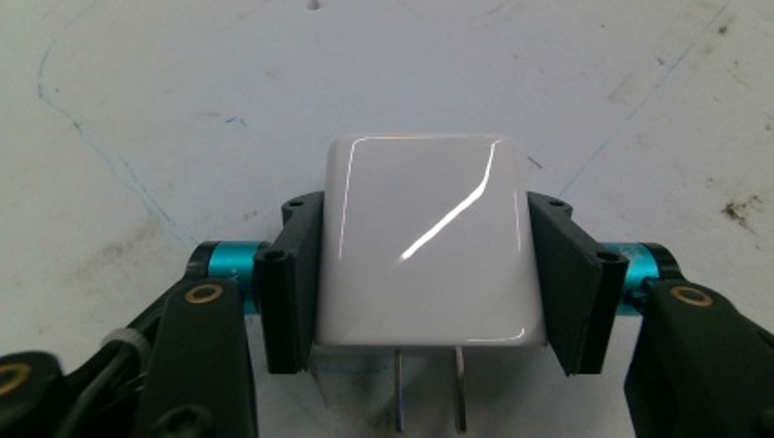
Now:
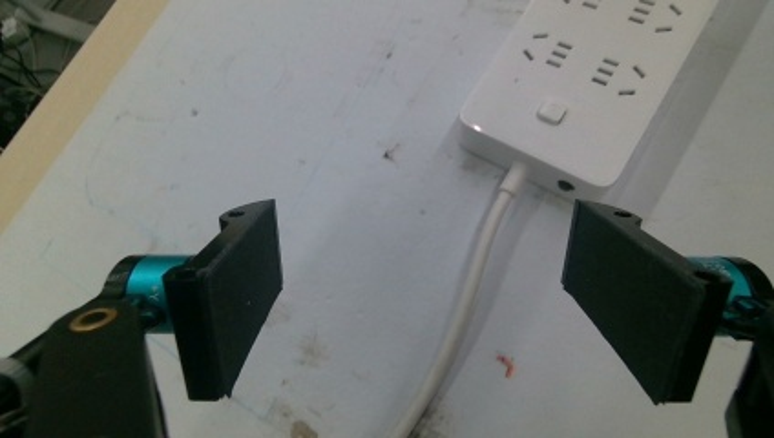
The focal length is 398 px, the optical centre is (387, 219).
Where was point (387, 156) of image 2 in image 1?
[735, 213]
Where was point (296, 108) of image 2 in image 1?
[530, 60]
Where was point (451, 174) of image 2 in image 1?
out of view
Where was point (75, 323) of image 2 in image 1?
on the gripper
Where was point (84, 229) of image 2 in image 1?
[0, 139]
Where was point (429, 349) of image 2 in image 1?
out of view
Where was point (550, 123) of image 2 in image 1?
out of view
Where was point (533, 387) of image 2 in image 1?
out of view
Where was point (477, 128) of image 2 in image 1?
out of view
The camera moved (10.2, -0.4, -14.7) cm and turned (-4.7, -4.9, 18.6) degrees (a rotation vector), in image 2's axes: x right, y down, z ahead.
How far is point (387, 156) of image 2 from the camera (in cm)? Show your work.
In image 1: (735, 213)
Lens distortion: small
Without the rotation = (735, 213) rotated by (4.7, 4.9, -18.6) degrees = (778, 51)
Shift in x = 778 - 387 = 391 px
Pixels from centre = 778 - 387 = 391 px
Depth = (focal length × move right - pixels from centre × move ahead) / shift = (398 × 10.2 - 391 × (-14.7)) / 391 = (4059.6 - (-5747.7)) / 391 = 9807.3 / 391 = 25.1 cm
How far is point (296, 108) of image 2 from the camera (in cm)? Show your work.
In image 1: (530, 60)
Lens distortion: small
Without the rotation = (530, 60) rotated by (4.7, 4.9, -18.6) degrees = (507, -31)
Shift in x = 507 - 296 = 211 px
Pixels from centre = 507 - 387 = 120 px
Depth = (focal length × move right - pixels from centre × move ahead) / shift = (398 × 10.2 - 120 × (-14.7)) / 211 = (4059.6 - (-1764)) / 211 = 5823.6 / 211 = 27.6 cm
